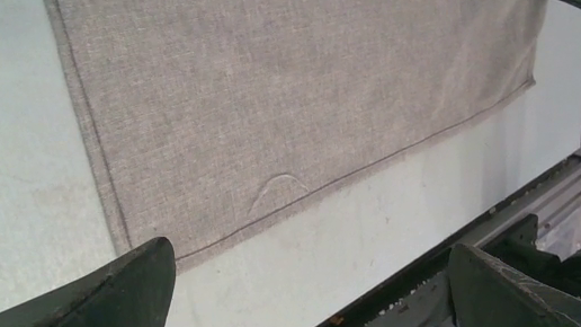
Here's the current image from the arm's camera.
Q1. Left or right: where is the cloth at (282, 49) relative to the jaws?
A1. left

Q2. Along the gripper's axis, how far is the cloth ahead of the jaws? Give it in centimeters. Number only.
A2. 19.6

